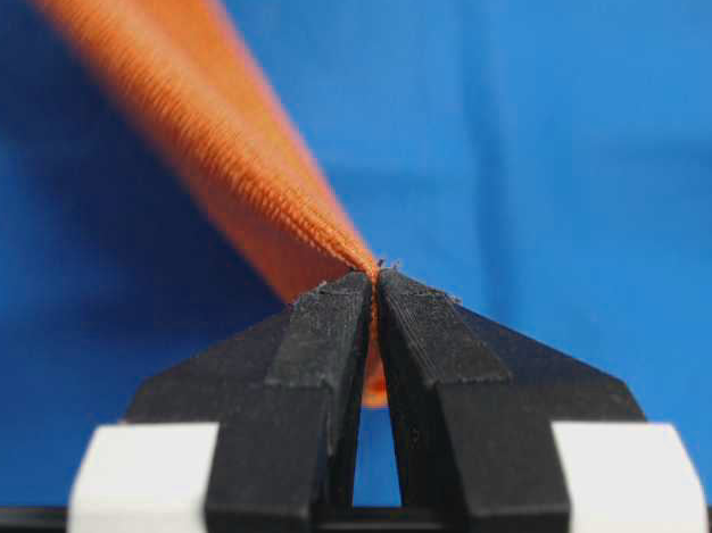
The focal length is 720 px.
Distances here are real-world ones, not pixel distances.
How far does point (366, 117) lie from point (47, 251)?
14.6 centimetres

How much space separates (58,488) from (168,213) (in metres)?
0.11

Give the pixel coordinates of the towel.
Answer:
(236, 165)

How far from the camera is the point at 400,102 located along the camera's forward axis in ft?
1.06

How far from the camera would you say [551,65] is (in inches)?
13.21

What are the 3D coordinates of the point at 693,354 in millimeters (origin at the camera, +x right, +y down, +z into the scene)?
(140, 36, 302)

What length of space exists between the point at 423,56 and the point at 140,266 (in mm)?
158

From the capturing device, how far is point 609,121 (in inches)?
12.94

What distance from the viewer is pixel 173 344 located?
0.929ft

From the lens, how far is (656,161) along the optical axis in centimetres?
32.4

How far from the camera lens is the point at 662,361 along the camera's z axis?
0.981 ft

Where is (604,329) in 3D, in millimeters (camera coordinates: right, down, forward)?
(102, 26, 299)

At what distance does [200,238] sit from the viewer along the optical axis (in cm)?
29.5

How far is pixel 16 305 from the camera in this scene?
28.6 cm

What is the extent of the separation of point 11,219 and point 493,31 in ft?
0.75
